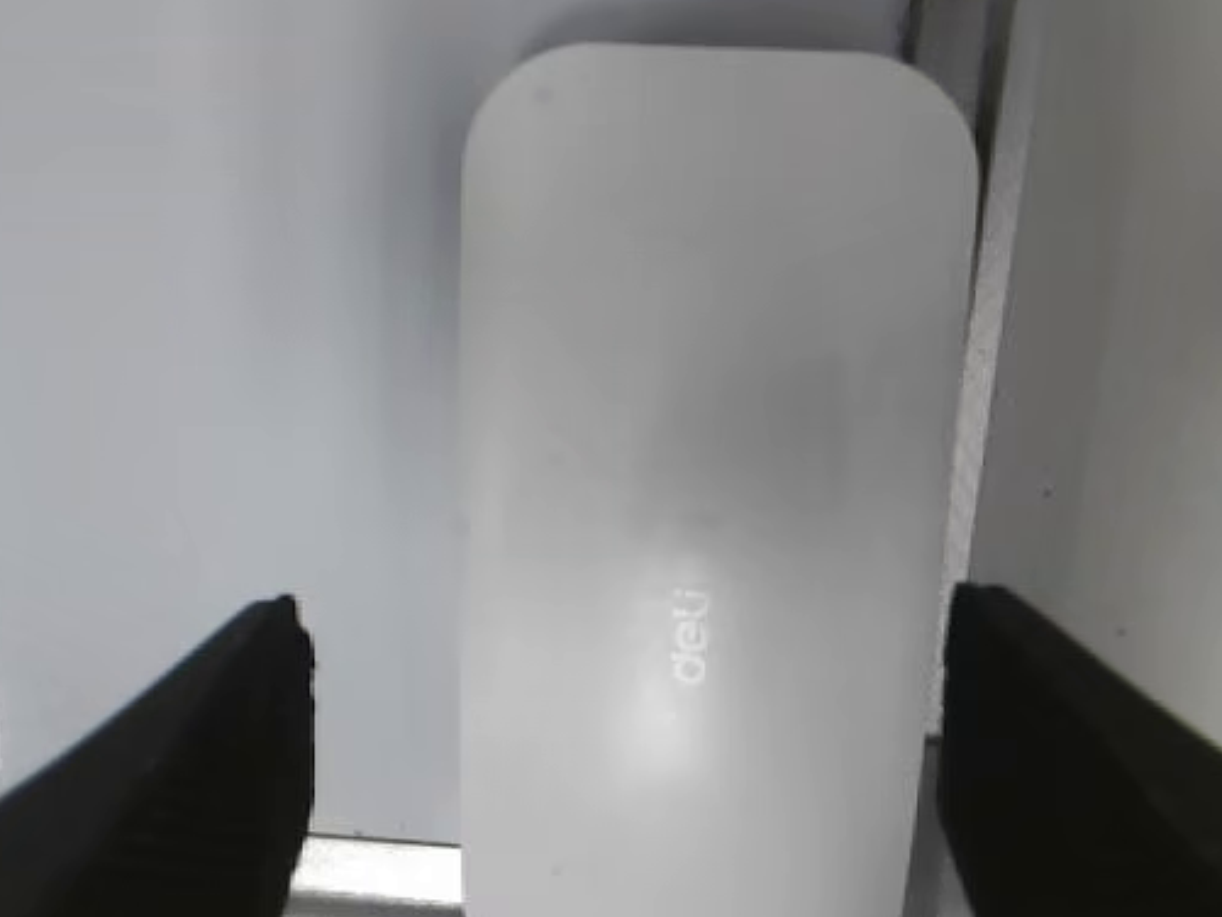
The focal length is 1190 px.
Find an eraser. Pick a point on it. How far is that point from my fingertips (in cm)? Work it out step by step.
Where the fingertips would meet: at (620, 672), depth ≈ 12.1 cm
Eraser: at (698, 491), depth ≈ 14.9 cm
Ahead = object depth − fingertip depth = 14.9 − 12.1 = 2.8 cm
Right of the fingertips ≈ 0.9 cm
Down from the fingertips ≈ -1.7 cm
Total distance = √(ahead² + right² + down²) = √(2.8² + 0.9² + (-1.7)²) = 3.4 cm
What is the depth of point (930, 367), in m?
0.15
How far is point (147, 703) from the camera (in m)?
0.10
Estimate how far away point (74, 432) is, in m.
0.18
